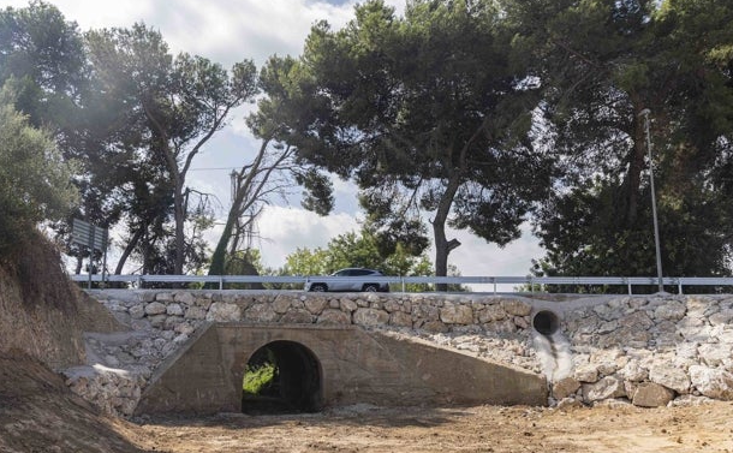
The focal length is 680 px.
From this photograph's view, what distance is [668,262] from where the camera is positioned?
2531 cm

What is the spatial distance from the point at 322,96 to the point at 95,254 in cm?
1309

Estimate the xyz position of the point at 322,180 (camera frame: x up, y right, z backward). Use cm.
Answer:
(208, -200, -3092)

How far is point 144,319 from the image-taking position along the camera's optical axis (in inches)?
715

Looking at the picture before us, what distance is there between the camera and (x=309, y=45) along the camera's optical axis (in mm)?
27819

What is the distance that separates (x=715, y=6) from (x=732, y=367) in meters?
13.0

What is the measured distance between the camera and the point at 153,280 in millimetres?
19999

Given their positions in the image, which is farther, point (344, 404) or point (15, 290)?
point (344, 404)

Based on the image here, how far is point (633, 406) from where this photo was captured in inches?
630

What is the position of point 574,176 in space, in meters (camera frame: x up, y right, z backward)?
(2.15, 8.86, -28.78)

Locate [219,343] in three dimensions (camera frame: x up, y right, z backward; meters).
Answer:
(-2.97, -3.75, -17.29)

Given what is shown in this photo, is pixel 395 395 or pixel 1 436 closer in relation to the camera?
pixel 1 436

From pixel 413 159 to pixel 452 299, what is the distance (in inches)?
386

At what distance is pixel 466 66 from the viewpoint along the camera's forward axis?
25904 mm

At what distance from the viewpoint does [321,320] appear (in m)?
19.0

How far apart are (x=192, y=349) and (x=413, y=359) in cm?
565

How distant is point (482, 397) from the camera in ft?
56.4

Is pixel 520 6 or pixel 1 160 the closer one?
pixel 1 160

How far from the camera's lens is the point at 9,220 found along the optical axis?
11824 millimetres

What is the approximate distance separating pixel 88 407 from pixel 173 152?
2182 cm

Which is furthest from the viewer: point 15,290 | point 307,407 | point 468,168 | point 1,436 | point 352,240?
point 352,240

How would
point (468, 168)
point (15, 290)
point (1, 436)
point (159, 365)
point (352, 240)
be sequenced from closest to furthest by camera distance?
point (1, 436), point (15, 290), point (159, 365), point (468, 168), point (352, 240)

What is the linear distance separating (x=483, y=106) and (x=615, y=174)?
19.9ft
